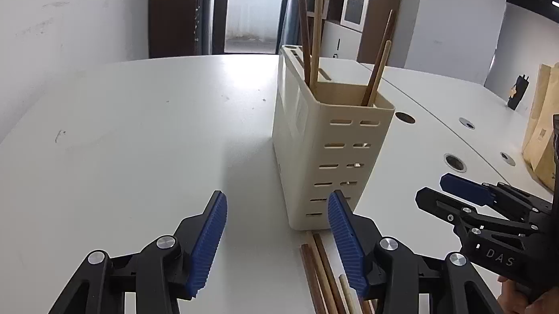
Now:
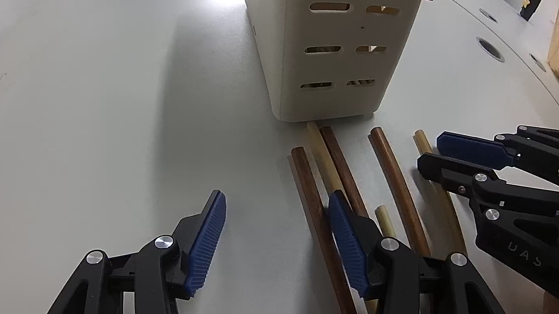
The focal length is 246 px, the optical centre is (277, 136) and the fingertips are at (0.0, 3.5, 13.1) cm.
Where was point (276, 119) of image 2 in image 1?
[290, 227]
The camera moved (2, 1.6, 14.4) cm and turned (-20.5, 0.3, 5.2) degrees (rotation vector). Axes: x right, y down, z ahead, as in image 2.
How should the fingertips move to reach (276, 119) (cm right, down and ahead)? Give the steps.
Same point in image 1: (290, 227)
Lens distortion: too large to triangulate
Estimated depth ~ 16.7 cm
Right of the camera = (x - centre x) * depth / focal length = (276 - 277) * 16.7 / 246 = -0.1 cm
Down from the camera = (y - centre y) * depth / focal length = (119 - 136) * 16.7 / 246 = -1.2 cm
Offset = (right, down, depth) - fingertips = (-0.1, -1.2, 16.7) - (0.0, 3.5, 13.1) = (-0.1, -4.7, 3.6) cm
Between the fingers? no
